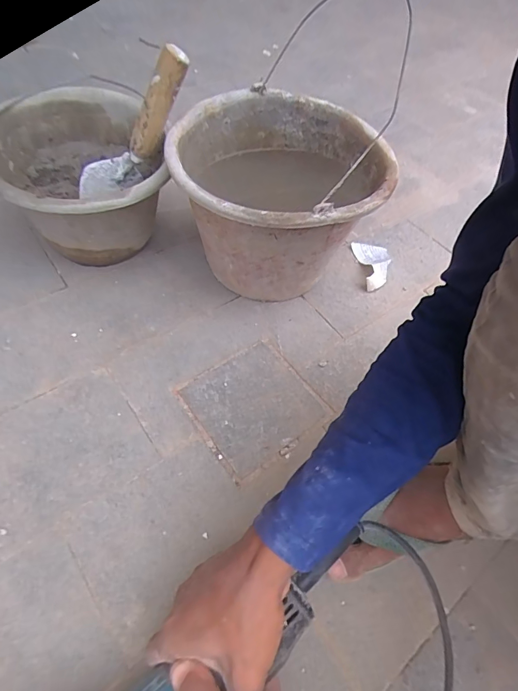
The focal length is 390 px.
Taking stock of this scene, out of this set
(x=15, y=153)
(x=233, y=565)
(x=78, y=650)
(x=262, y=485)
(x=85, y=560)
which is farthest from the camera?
(x=15, y=153)

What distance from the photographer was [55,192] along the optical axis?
57.3 cm

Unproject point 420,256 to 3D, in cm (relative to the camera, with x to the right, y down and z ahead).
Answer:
(29.3, -16.1, 69.9)

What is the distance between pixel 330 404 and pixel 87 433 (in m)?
0.303

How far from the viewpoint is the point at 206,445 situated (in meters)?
0.464

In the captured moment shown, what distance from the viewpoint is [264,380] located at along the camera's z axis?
52.0 cm

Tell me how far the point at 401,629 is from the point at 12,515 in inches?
16.03

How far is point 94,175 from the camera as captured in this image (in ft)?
1.695

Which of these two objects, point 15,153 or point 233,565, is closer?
point 233,565

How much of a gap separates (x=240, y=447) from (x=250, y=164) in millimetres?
432

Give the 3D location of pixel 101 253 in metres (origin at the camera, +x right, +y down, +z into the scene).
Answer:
(-0.233, -0.136, 0.570)

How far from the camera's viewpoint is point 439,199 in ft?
2.600

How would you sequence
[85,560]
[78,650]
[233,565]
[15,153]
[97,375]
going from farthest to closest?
1. [15,153]
2. [97,375]
3. [85,560]
4. [78,650]
5. [233,565]

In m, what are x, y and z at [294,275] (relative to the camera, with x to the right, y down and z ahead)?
(0.050, -0.099, 0.546)

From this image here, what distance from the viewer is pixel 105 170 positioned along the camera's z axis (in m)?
0.519

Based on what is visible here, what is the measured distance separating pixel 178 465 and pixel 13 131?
50.8cm

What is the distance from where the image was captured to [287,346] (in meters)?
0.557

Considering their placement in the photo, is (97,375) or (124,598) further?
(97,375)

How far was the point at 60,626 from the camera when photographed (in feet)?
1.150

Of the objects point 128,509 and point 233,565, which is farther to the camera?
point 128,509

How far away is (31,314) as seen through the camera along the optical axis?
1.768 ft

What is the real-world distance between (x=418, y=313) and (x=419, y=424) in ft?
0.290

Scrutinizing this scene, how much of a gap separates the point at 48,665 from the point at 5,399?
0.277 metres
